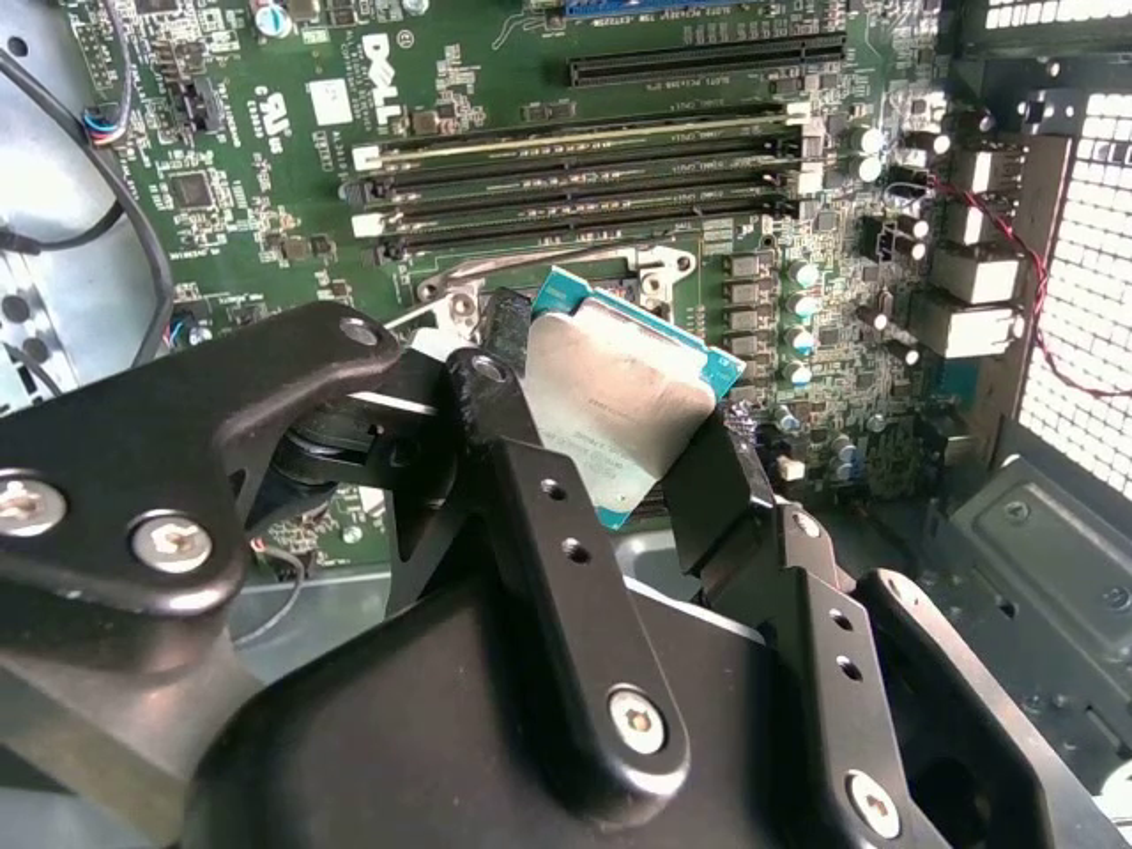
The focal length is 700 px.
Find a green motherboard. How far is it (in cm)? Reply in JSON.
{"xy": [344, 151], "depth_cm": 23.5}
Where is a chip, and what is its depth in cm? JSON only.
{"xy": [190, 190], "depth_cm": 23.7}
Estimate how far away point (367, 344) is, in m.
0.105
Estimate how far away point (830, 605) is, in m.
0.098
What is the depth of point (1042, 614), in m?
0.217
